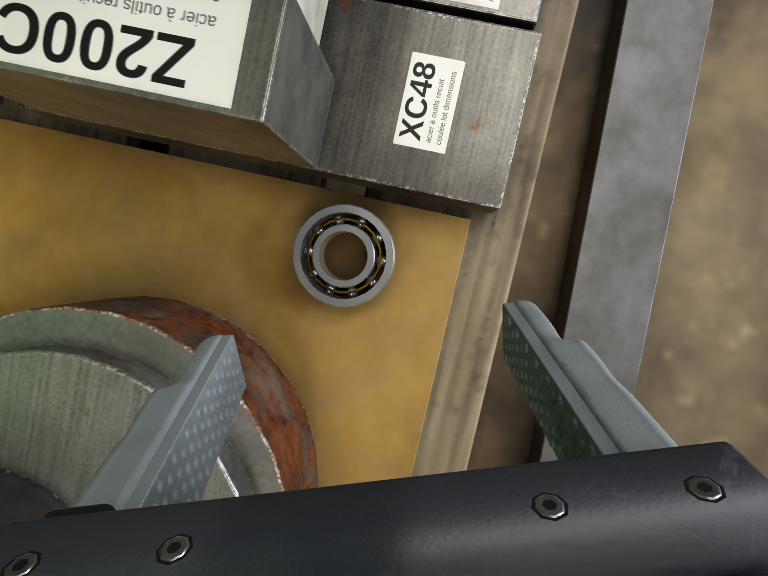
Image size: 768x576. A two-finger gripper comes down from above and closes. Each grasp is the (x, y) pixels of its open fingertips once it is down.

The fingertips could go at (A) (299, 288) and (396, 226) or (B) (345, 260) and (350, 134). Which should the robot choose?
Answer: A

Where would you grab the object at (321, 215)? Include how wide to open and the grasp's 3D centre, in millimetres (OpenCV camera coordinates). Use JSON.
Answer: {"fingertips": [[344, 317], [348, 193]], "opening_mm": 90, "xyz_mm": [-27, -23, 360]}

